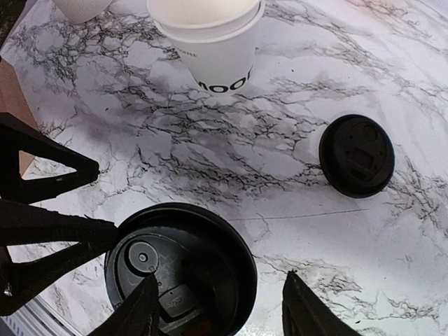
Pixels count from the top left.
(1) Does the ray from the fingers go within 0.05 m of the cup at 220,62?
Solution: nope
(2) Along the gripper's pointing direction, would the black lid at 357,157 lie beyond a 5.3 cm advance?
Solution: yep
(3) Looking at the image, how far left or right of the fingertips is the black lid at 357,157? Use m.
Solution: 0.136 m to the right
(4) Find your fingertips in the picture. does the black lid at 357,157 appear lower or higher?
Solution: higher
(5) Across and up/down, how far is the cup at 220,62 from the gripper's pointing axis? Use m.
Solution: 0.001 m to the right; 0.082 m up
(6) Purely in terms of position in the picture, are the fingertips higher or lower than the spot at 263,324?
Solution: higher
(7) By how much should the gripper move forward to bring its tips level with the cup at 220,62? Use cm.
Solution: 14.2 cm
